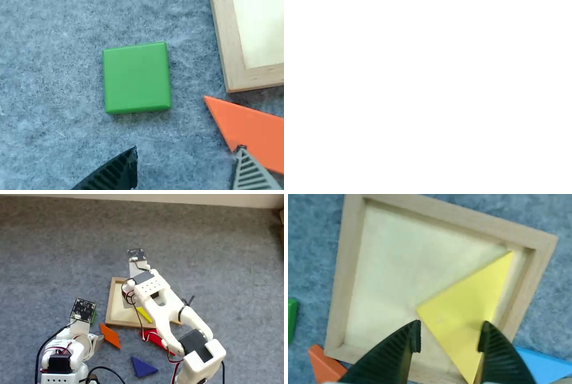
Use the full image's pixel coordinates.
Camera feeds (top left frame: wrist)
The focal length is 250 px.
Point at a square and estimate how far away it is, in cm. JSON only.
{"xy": [136, 77], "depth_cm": 12.9}
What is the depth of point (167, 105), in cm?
12.5
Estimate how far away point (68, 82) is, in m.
0.14
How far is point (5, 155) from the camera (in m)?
0.14
